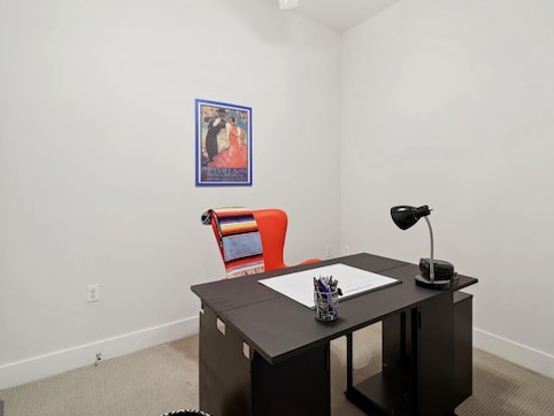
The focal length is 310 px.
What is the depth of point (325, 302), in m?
1.16
